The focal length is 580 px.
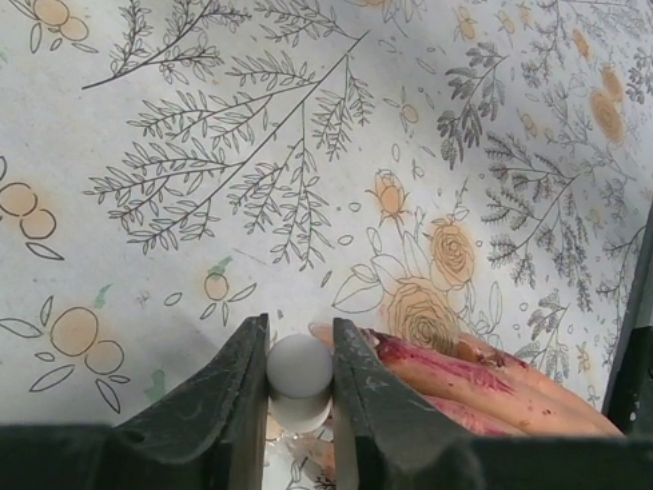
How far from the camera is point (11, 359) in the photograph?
130 mm

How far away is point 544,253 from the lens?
0.291 m

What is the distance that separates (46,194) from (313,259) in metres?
0.086

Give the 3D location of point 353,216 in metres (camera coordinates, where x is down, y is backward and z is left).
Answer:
(-0.010, -0.215, -0.010)

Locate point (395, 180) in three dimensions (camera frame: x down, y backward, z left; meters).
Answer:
(-0.026, -0.238, -0.028)

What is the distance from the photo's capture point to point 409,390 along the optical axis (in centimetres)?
9.5

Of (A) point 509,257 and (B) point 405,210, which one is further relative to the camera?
(A) point 509,257

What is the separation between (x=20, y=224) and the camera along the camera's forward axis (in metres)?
0.142

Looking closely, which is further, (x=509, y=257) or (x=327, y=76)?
(x=509, y=257)

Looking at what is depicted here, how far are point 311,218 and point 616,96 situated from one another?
316 millimetres

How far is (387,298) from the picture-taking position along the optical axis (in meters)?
0.213

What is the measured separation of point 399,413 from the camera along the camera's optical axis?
0.275 ft

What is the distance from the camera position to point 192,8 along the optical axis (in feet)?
0.654

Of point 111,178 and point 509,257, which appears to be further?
point 509,257

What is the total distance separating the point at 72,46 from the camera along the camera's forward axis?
166 millimetres

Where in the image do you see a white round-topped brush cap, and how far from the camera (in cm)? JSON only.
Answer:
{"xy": [299, 369], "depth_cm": 12.5}

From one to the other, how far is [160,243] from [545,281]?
0.196 metres

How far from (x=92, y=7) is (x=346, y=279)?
0.120 meters
